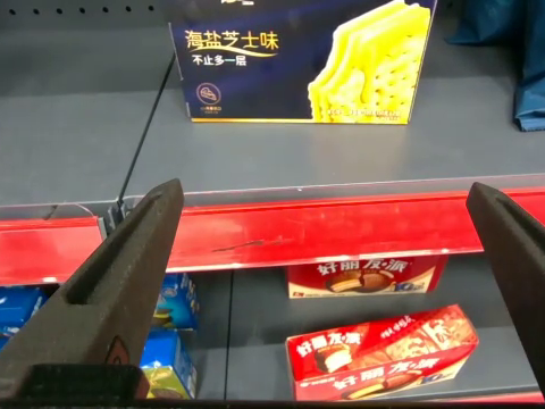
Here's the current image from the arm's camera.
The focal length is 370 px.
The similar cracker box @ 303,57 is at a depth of twenty-three centimetres.
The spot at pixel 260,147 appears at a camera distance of twenty-five centimetres.
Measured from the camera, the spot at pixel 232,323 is sixty-one centimetres away.
